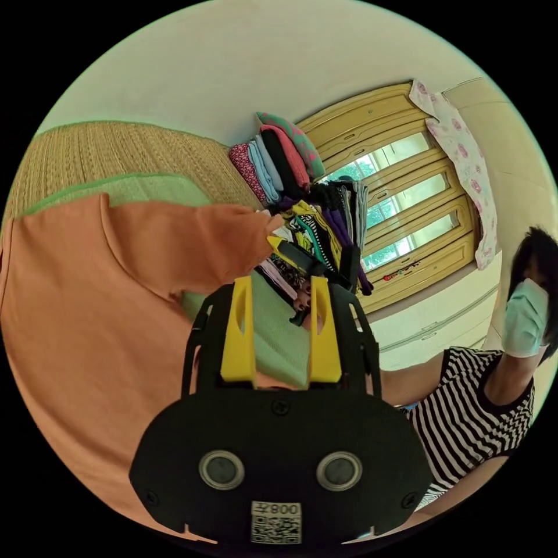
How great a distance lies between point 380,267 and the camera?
1.382 meters

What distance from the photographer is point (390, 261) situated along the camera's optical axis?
1352mm

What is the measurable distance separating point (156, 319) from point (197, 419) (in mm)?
226

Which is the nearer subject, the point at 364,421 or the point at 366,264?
the point at 364,421

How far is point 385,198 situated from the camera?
107.9cm

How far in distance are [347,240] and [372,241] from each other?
39.31 inches

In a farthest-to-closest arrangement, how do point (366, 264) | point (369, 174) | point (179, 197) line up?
point (366, 264) → point (369, 174) → point (179, 197)

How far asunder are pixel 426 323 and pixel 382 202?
4.923ft

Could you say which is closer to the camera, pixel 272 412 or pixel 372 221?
pixel 272 412

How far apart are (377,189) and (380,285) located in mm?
904

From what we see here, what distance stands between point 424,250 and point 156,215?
1885 millimetres

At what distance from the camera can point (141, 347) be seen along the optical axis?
17.6 centimetres

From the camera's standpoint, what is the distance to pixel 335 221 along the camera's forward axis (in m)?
0.490

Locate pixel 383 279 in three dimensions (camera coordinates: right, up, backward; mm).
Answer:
(994, 48, -1426)

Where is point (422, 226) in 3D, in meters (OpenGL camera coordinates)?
(1.293, 0.525, -1.109)

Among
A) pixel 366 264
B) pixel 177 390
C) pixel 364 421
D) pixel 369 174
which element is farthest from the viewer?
pixel 366 264

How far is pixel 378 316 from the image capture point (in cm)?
159.5

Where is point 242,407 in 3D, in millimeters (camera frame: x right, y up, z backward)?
(-14, -43, -46)

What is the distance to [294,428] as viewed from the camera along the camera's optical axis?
4.1 centimetres

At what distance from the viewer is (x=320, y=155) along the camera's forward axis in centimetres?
98.2

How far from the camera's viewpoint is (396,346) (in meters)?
1.727

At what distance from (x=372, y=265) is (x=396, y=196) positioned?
682 mm

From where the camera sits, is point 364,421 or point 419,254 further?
point 419,254
